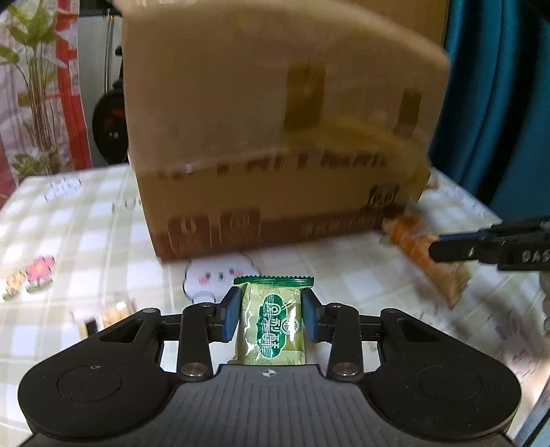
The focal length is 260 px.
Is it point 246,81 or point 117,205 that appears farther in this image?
point 117,205

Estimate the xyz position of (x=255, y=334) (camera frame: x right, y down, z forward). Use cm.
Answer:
(-0.7, 5.2, 12.4)

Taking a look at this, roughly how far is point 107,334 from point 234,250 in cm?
17.9

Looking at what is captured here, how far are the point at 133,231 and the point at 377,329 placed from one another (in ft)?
0.84

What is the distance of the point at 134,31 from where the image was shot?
0.337ft

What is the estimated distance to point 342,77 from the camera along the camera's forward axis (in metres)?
0.16

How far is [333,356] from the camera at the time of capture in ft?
0.22

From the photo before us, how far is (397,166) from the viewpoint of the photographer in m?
0.24

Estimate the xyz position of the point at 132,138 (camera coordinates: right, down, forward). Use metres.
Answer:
(-0.095, -0.065, 0.150)

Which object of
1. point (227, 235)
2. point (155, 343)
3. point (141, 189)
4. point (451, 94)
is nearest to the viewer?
point (155, 343)

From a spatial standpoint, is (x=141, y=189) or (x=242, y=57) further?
(x=141, y=189)

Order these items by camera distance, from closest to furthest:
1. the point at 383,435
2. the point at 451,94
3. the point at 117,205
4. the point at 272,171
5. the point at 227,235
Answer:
the point at 383,435
the point at 272,171
the point at 227,235
the point at 117,205
the point at 451,94

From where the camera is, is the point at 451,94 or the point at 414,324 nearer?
the point at 414,324

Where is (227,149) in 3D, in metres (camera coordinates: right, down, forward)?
(-0.031, -0.059, 0.176)

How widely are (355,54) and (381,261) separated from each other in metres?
0.20

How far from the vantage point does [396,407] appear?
42 mm

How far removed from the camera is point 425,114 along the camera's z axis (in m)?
0.21

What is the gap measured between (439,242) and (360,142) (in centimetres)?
10.9

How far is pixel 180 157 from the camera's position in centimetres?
16.8

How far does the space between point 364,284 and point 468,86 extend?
25.13 inches

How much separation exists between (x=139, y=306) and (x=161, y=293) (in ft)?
0.07

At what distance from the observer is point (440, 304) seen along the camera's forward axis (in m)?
0.21

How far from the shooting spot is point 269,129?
17.5 centimetres
